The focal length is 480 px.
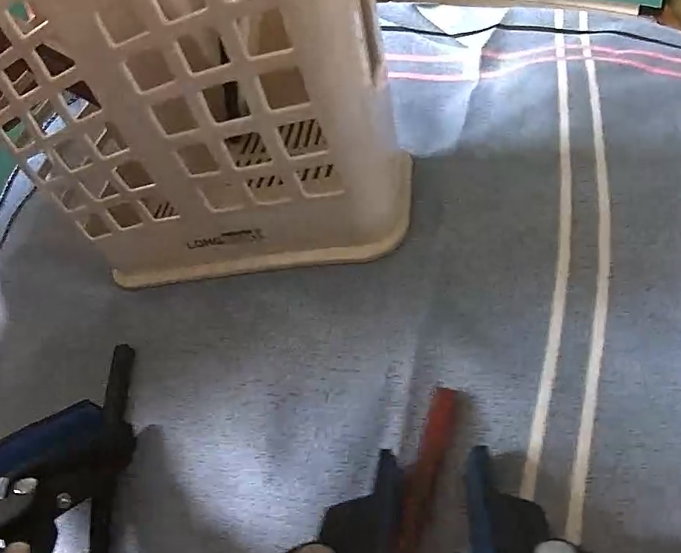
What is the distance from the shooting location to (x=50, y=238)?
233 millimetres

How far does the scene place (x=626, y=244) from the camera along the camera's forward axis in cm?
13.9

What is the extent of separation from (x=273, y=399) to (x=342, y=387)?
2.3cm

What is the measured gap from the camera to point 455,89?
0.22 metres

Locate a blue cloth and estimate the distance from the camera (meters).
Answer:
(676, 305), 0.121 meters

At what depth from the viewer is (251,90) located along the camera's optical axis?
0.402 ft

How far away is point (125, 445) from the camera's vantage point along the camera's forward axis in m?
0.15

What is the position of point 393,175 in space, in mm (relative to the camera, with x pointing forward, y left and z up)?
(171, -18, 37)

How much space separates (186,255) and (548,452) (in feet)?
0.49

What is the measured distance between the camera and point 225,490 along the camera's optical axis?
0.442 feet

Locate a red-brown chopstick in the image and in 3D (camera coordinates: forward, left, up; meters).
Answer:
(427,461), at (0.123, -0.023, -0.050)

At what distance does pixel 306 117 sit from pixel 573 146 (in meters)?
0.11

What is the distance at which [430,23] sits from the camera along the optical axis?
0.813 feet

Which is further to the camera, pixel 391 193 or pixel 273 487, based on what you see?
pixel 391 193

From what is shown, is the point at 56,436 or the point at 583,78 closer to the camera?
the point at 56,436

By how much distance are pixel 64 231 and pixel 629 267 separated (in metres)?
0.27

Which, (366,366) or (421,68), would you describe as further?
(421,68)

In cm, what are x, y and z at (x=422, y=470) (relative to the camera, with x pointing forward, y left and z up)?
(12.2, -2.1, -5.3)

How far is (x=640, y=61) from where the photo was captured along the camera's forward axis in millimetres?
186
